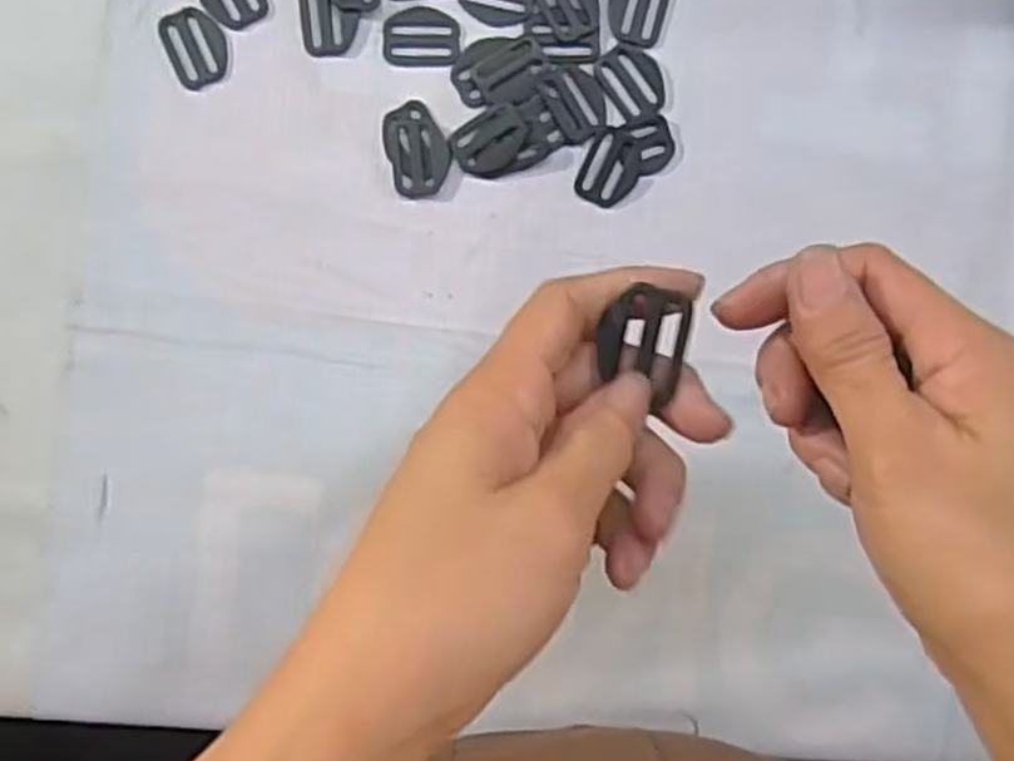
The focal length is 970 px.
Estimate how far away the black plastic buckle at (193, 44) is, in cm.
40.5
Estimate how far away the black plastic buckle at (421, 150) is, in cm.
41.1
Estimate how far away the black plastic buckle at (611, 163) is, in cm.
41.4
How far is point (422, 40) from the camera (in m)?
0.407
